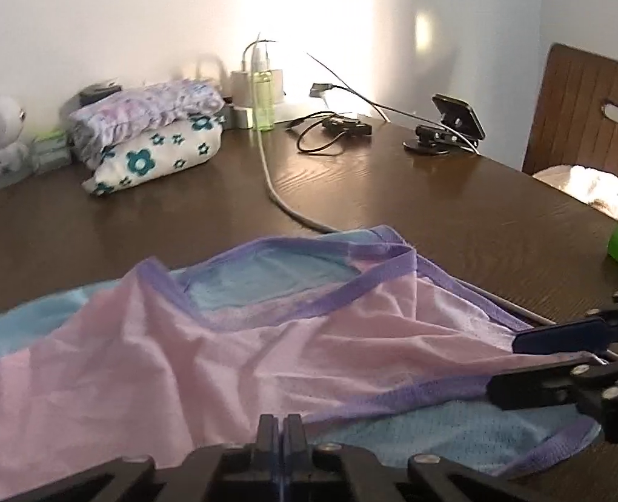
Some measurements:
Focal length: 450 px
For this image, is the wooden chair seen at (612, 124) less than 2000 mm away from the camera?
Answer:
Yep.
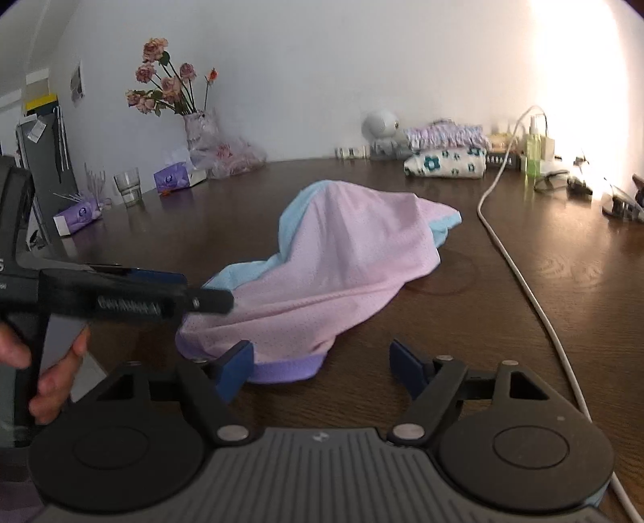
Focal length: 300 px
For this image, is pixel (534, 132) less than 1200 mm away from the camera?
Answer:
Yep.
